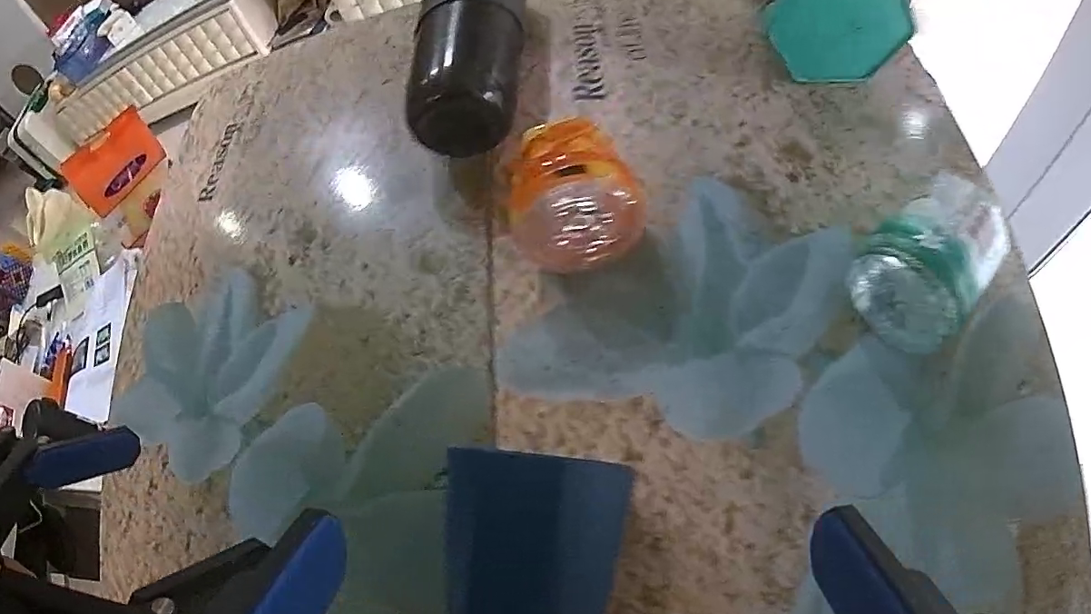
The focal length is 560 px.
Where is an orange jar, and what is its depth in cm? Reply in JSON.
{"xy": [575, 200], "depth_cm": 24.6}
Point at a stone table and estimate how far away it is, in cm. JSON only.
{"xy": [757, 549], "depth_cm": 23.8}
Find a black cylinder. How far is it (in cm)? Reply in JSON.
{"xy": [466, 50], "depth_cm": 28.9}
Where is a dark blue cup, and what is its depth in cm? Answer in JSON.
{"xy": [525, 591], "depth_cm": 18.7}
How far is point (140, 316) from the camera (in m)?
0.342
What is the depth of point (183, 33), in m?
1.303
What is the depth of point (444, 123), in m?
0.295
